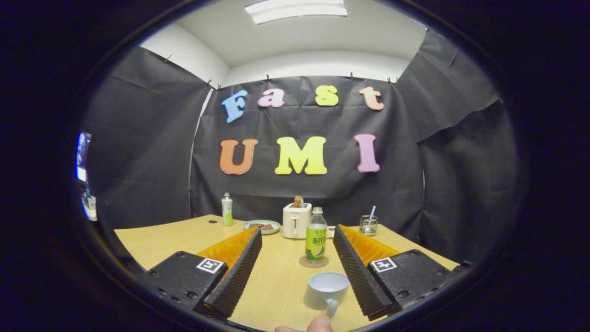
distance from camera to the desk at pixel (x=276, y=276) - 28.7cm
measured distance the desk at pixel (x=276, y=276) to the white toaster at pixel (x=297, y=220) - 32.7cm
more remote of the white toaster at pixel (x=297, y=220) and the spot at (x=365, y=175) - the spot at (x=365, y=175)
